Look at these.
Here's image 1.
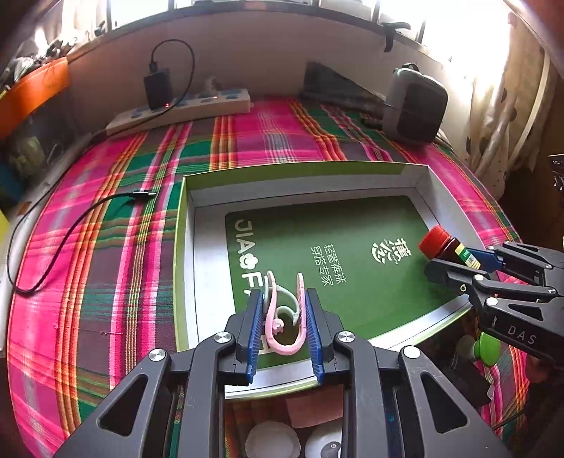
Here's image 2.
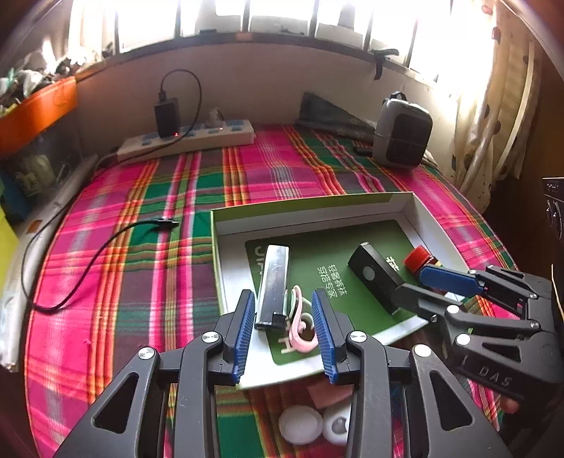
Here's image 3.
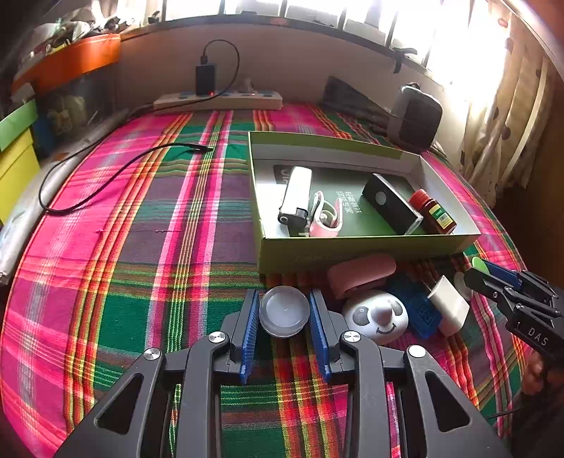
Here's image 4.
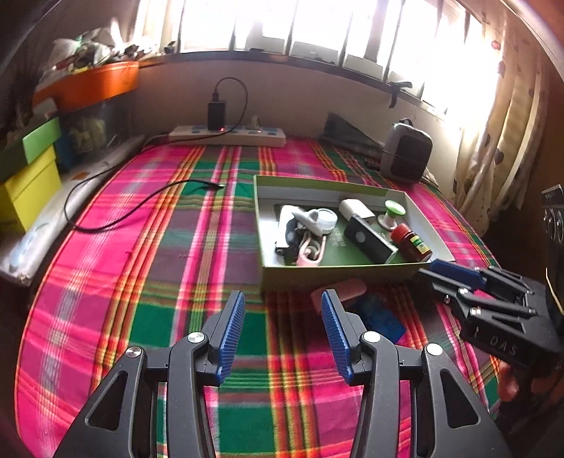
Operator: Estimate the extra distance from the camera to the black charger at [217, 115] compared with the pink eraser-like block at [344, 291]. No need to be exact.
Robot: 222 millimetres
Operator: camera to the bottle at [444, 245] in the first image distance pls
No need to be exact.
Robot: 133 millimetres
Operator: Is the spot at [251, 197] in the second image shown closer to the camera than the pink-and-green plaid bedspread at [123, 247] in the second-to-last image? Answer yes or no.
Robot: No
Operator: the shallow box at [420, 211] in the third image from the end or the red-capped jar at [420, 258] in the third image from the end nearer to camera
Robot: The red-capped jar
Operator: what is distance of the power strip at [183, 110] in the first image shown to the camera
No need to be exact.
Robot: 271 millimetres
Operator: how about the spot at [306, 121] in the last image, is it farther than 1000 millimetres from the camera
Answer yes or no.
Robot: No
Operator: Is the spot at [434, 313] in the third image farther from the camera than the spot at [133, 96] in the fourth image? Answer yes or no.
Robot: No
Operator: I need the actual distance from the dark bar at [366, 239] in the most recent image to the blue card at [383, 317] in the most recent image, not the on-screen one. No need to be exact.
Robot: 94 millimetres
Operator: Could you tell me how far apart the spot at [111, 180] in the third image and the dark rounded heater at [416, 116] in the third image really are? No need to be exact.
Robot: 497 millimetres
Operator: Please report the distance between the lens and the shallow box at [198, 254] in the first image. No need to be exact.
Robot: 147 millimetres
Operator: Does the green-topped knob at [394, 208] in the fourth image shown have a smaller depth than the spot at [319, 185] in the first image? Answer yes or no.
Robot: No
